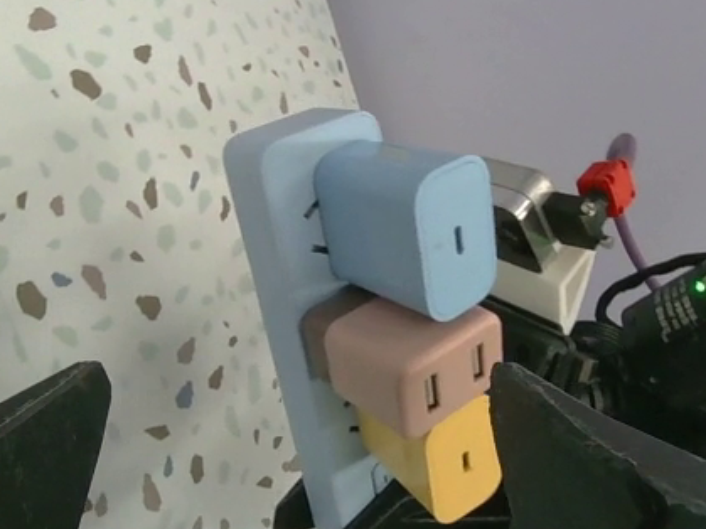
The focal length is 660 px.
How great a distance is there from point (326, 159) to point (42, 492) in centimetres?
11.0

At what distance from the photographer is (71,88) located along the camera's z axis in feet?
1.133

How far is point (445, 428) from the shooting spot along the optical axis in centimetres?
18.9

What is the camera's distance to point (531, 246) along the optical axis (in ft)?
0.859

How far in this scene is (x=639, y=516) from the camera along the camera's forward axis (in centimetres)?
8.0

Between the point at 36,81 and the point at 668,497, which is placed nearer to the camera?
the point at 668,497

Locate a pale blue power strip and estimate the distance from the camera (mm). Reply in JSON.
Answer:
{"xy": [282, 359], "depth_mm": 212}

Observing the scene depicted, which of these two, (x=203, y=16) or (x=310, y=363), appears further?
(x=203, y=16)

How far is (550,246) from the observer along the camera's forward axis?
266mm

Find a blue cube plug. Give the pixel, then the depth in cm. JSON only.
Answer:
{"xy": [406, 229], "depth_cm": 16.3}

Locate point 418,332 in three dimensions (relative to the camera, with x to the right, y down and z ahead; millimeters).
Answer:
(18, 18, 178)

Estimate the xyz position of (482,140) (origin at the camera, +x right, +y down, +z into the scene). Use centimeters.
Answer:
(14.2, -13.6, 72.6)

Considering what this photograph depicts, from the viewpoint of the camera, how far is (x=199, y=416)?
1.265ft

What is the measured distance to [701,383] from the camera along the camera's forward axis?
289 millimetres

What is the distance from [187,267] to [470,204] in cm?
27.0

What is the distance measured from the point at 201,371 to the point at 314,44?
38.1 cm

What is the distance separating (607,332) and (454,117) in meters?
0.442

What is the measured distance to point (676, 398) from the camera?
0.980 feet

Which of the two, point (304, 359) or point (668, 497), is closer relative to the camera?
point (668, 497)
